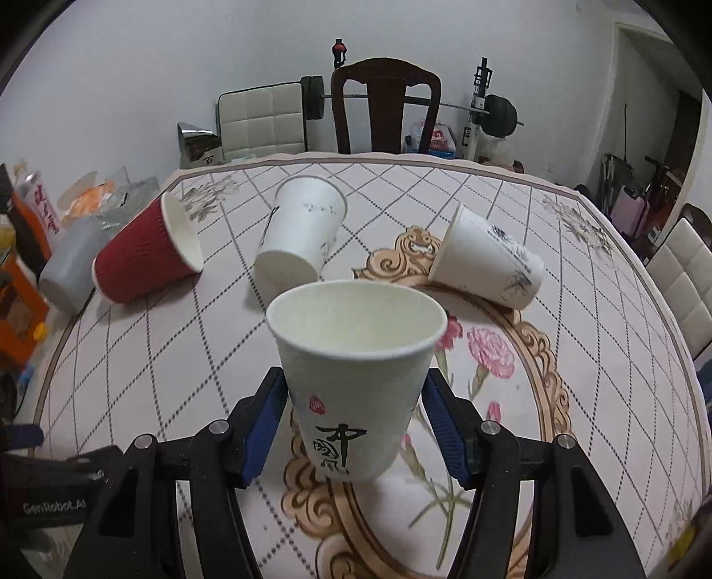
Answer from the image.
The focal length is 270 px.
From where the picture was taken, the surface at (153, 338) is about 201 millimeters away.
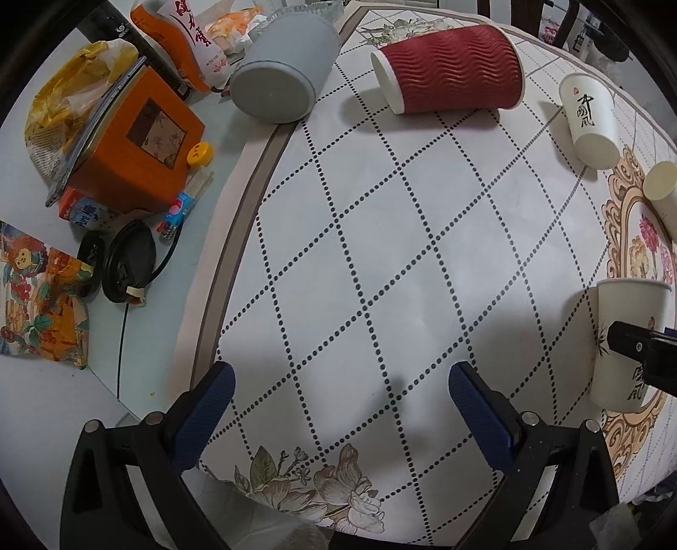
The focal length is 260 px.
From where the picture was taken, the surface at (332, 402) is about 159 millimeters away.
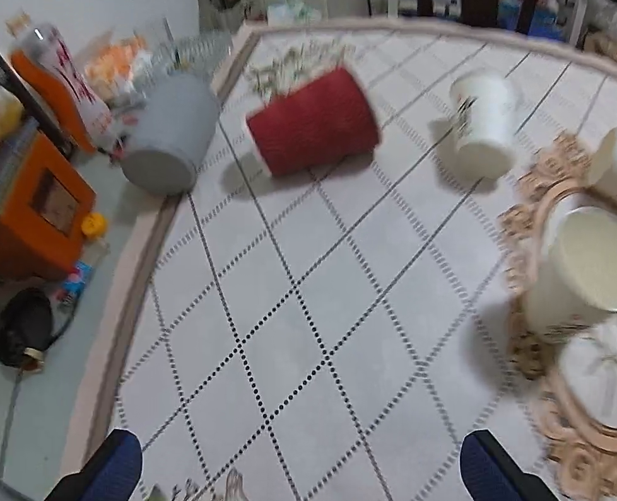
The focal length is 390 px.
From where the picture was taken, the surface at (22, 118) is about 360 millimeters away.
